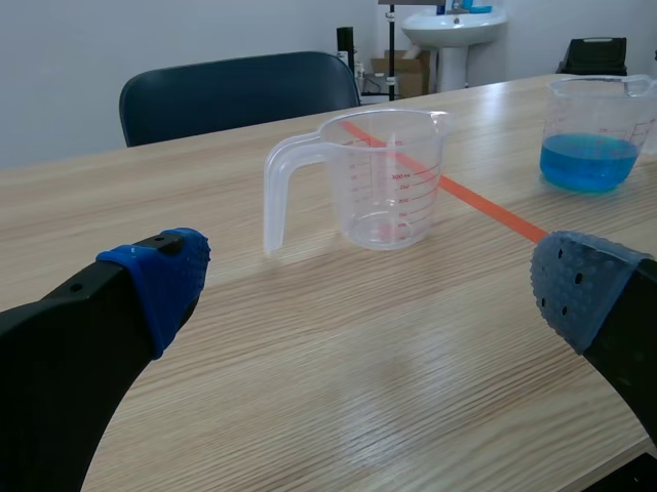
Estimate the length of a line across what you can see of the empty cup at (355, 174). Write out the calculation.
Actual span: about 10.8 cm
Endpoints: (355, 110), (355, 245)
Apparent span = 245 - 110 = 135 px
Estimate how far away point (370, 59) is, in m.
2.47
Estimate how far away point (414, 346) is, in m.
0.22
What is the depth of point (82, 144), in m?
1.72
